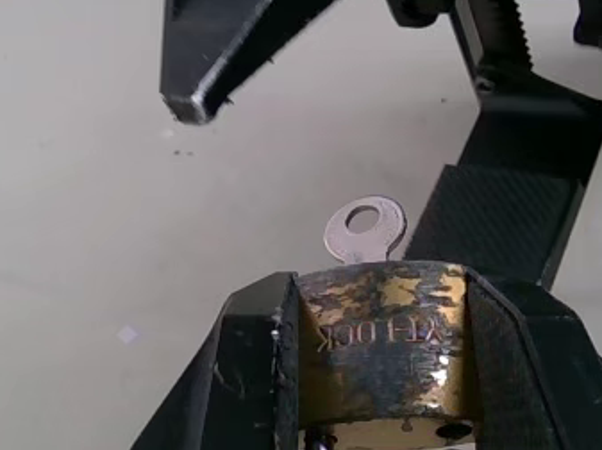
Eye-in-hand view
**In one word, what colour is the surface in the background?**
Grey

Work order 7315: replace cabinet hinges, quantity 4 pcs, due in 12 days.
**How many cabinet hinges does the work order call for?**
4 pcs

**Depth of the spot at pixel 392,440 from the viewer in cm?**
Roughly 9.4 cm from the viewpoint.

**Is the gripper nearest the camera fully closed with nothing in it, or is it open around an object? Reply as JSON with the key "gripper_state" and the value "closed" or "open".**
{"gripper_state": "open"}

**Give the depth of the thin silvery key @ 368,229 relative to the camera. Use cm.**
I'd say 11.8 cm.

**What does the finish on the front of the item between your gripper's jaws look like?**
Worn, patchy gold and dark

**is the spot at pixel 517,43 nearer to camera compared to the spot at pixel 431,354**
no

